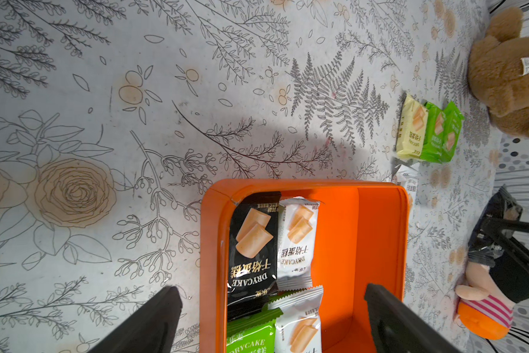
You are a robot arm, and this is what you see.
### Figure out whether the green cookie packet seen at (x=454, y=117) lies left or right of the hand.
Should be right.

### Figure out whether the orange plastic storage box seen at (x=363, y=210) lies left or right of the hand.
Should be right.

### Figure out whether the pale yellow packet seen at (x=415, y=112) lies left or right of the hand.
Should be right.

### If I want the jaws centered on the green cookie packet seen at (x=454, y=117) vertically in the wrist view, how far up or down do I go? Measure in mm.
Jog 23 millimeters up.

### In the gripper's own coordinates, how far up or down is the pale yellow packet seen at (x=415, y=112) from its approach axis? Measure in mm.
About 41 millimeters up.

### How far forward along the gripper's pointing direction does the green cookie packet seen at (x=454, y=117) sit relative to the gripper's fingertips? Measure in mm.
That'd be 283 millimeters.

